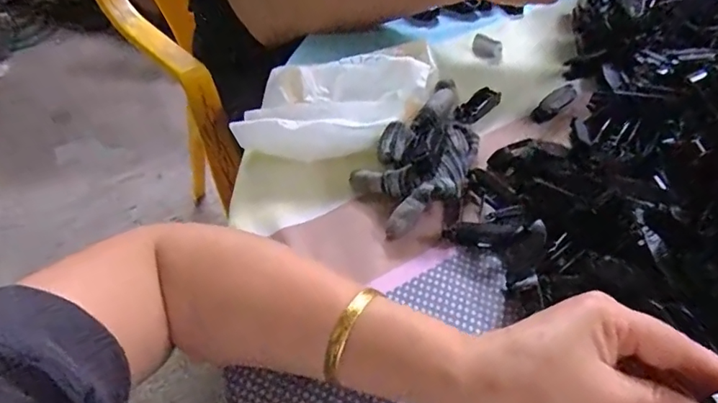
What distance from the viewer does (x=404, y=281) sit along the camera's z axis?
345 mm

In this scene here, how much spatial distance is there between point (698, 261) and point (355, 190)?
0.756ft

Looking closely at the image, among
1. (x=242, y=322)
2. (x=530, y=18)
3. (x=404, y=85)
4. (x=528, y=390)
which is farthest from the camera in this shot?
(x=530, y=18)

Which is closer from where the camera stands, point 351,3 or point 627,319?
point 627,319

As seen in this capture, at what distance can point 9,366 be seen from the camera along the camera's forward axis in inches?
8.06

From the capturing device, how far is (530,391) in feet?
0.716

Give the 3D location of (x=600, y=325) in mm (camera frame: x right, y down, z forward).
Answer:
(109, 56, 225)

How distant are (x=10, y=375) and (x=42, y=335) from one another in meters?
0.020

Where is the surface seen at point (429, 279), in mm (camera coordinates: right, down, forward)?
(48, 53, 345)

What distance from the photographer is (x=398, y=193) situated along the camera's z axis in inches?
14.91

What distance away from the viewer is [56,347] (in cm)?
22.3

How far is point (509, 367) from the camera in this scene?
0.222 m

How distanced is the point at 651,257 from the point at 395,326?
17.2 centimetres

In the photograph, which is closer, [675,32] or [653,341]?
[653,341]

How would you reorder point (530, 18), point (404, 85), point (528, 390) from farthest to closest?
point (530, 18) > point (404, 85) > point (528, 390)

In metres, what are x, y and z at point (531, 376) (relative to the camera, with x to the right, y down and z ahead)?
(0.075, 0.076, 0.219)

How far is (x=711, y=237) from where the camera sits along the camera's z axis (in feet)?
0.979

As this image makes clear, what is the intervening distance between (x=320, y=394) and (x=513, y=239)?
6.53 inches

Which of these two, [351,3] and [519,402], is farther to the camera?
[351,3]

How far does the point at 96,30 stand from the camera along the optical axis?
2396mm

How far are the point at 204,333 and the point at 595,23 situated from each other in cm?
47.8

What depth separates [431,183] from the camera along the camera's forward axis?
0.362m

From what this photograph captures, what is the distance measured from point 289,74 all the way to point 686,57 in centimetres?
32.8
